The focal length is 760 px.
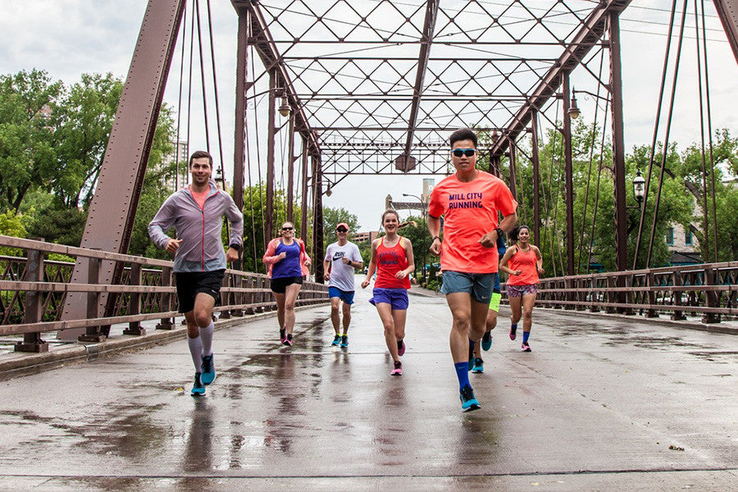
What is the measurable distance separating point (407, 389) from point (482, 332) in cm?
76

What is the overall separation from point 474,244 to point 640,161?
51.8 m

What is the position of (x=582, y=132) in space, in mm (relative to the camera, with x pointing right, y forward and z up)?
(16583, 58812, 8816)

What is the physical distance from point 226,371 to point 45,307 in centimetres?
379

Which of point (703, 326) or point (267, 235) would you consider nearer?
point (703, 326)

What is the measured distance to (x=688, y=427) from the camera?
440cm

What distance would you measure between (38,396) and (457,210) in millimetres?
3308

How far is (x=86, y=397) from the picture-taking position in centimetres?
543

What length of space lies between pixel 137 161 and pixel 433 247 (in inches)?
184

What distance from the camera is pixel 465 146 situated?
18.2ft

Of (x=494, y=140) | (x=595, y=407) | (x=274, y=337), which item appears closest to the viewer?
(x=595, y=407)

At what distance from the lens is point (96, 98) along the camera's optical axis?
164 feet

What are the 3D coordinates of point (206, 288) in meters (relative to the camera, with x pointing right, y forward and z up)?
(-1.24, 5.77, -0.32)

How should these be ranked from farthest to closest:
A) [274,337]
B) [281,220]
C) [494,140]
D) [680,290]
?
[281,220]
[494,140]
[680,290]
[274,337]

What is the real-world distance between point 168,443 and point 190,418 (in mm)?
710

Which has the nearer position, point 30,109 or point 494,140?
point 494,140

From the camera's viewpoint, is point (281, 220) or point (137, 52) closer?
point (137, 52)

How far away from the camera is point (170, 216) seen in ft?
19.4

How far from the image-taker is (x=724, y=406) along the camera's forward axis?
511 centimetres

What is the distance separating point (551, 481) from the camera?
3.27 m

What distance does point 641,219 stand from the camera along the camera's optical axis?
16.8 m

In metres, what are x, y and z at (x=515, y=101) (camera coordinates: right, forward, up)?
(5.24, 27.12, 5.18)

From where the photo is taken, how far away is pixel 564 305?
23.6 metres
